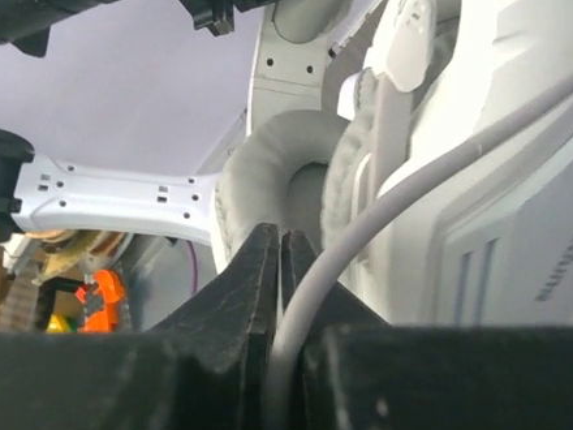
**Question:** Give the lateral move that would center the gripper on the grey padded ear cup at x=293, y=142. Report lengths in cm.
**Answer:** 0.5 centimetres right

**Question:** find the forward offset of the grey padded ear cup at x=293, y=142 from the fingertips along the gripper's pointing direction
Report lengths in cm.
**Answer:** 8.3 centimetres

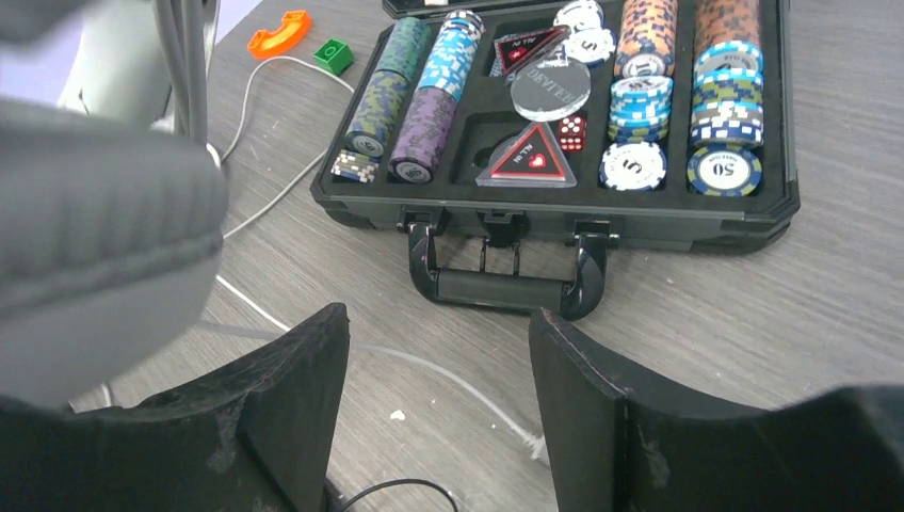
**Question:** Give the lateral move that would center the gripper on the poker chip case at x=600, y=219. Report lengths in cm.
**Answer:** 9.9 centimetres right

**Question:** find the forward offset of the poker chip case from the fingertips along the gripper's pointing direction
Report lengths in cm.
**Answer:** 12.1 centimetres

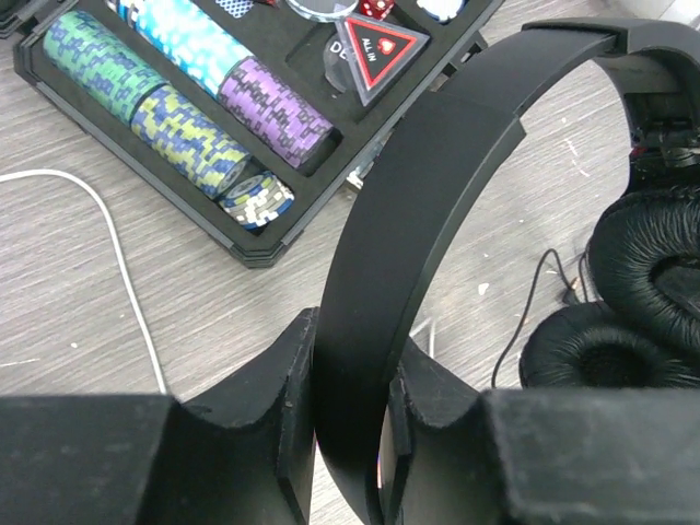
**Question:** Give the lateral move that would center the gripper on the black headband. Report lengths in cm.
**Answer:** 7.7 centimetres right

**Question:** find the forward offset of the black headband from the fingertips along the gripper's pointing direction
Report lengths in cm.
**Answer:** 2.9 centimetres

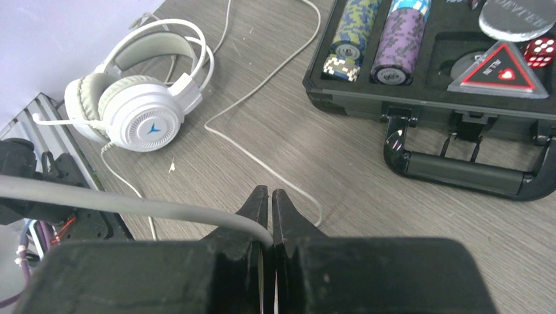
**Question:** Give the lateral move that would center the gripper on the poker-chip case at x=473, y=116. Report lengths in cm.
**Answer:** 17.7 centimetres right

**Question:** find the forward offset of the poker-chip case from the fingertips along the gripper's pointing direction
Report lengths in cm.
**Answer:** 10.4 centimetres

